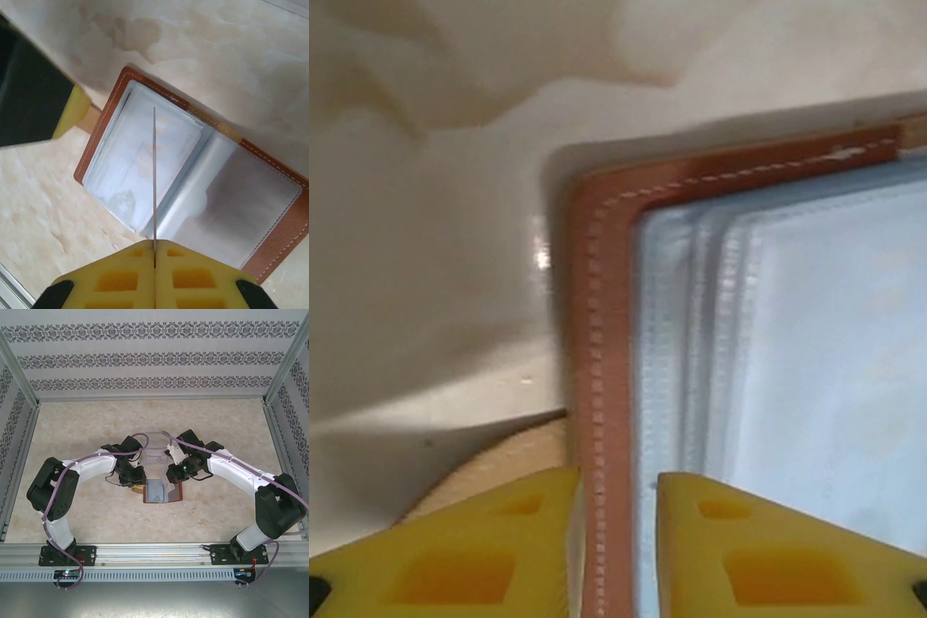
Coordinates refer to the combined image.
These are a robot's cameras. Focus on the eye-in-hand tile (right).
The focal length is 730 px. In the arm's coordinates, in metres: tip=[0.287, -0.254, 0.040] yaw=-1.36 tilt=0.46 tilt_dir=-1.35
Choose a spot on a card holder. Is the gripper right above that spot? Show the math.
Card holder: at (601, 345)
Where the gripper would land: (553, 399)
Gap right in the picture ~ 0.006 m
Gap up in the picture ~ 0.011 m
Picture right, in the arm's axes = (cos(yaw), sin(yaw)) = (cos(-1.36), sin(-1.36)) = (0.209, -0.978)
Picture up, in the arm's axes = (-sin(yaw), cos(yaw)) = (0.978, 0.209)
Move = gap right * picture right + gap up * picture up = 0.006 * (0.209, -0.978) + 0.011 * (0.978, 0.209) = (0.012, -0.004) m
Target = tip + move = (0.287, -0.254) + (0.012, -0.004) = (0.299, -0.258) m
Length of the move = sqrt(0.012**2 + (-0.004)**2) = 0.013 m
Lined up (within 0.02 m)? 0.013 < 0.02, so yes
